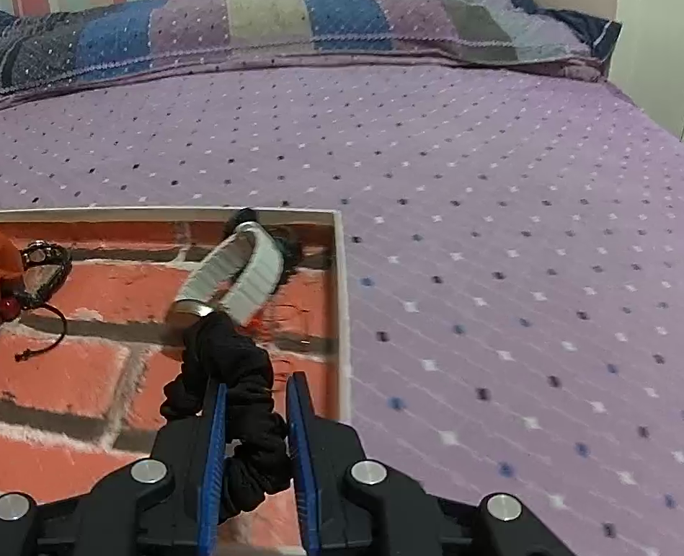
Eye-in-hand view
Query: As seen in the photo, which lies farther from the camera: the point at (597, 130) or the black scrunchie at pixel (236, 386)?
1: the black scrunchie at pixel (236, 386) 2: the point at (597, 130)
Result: 2
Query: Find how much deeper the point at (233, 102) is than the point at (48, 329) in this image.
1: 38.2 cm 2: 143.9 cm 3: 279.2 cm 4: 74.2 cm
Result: 1
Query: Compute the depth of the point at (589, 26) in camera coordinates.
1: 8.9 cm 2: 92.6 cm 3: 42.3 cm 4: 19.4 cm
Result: 2
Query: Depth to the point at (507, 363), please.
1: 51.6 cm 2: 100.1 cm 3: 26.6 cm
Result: 3
